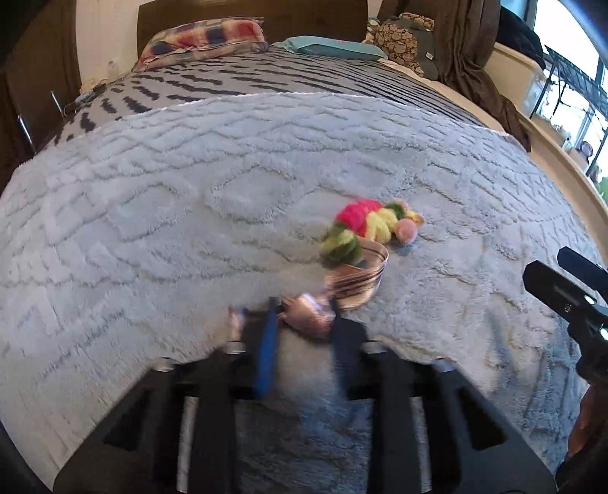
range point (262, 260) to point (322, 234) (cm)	4.3
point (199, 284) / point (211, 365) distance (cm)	7.0
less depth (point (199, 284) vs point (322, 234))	point (199, 284)
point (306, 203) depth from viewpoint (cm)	17.1
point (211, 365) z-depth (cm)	6.5
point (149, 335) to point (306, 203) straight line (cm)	13.7
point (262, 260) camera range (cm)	13.9
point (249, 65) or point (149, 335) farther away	point (249, 65)
